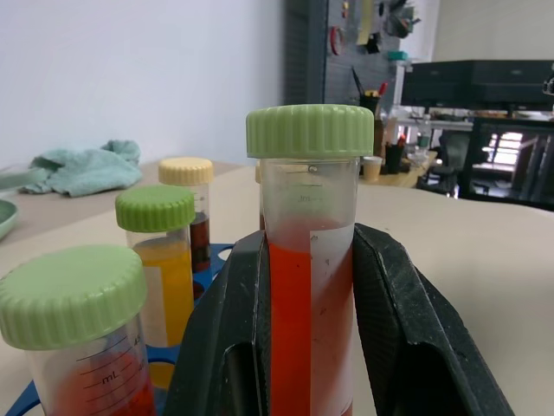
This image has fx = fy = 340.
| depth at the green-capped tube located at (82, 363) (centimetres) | 8 |
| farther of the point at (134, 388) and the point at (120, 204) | point at (120, 204) |
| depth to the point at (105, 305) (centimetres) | 8 |
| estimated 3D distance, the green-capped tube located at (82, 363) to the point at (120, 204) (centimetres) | 7 |
